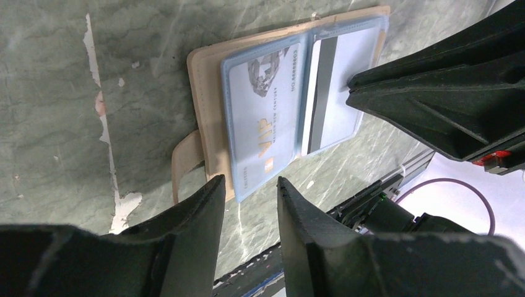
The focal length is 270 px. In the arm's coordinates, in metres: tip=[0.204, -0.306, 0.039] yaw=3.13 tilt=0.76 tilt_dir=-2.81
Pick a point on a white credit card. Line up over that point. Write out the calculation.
White credit card: pixel (265, 80)
Spot straight below the gripper: (235, 168)
Offset right in the picture ≈ 0.024 m
Offset up in the picture ≈ 0.048 m
Picture right, in the arm's axes = (cos(yaw), sin(yaw)) = (cos(3.13), sin(3.13)) = (-1.000, 0.012)
Picture up, in the arm's axes = (-sin(yaw), cos(yaw)) = (-0.012, -1.000)
Move = offset right · picture right + offset up · picture up = 0.024 · (-1.000, 0.012) + 0.048 · (-0.012, -1.000) = (-0.025, -0.048) m
New position = tip + move = (0.204, -0.306) + (-0.025, -0.048) = (0.179, -0.354) m
Length of the move = √((-0.025)² + (-0.048)²) = 0.054 m
Lined up already (within 0.02 m)? 0.054 ≥ 0.02, so no
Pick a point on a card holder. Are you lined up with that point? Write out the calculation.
Card holder: pixel (207, 145)
Spot straight below the gripper: (235, 168)
Offset right in the picture ≈ -0.012 m
Offset up in the picture ≈ 0.019 m
Picture right, in the arm's axes = (cos(yaw), sin(yaw)) = (cos(3.13), sin(3.13)) = (-1.000, 0.012)
Picture up, in the arm's axes = (-sin(yaw), cos(yaw)) = (-0.012, -1.000)
Move = offset right · picture right + offset up · picture up = -0.012 · (-1.000, 0.012) + 0.019 · (-0.012, -1.000) = (0.012, -0.019) m
New position = tip + move = (0.204, -0.306) + (0.012, -0.019) = (0.216, -0.325) m
Length of the move = √(0.012² + (-0.019)²) = 0.022 m
Lined up (within 0.02 m)? 0.022 ≥ 0.02, so no
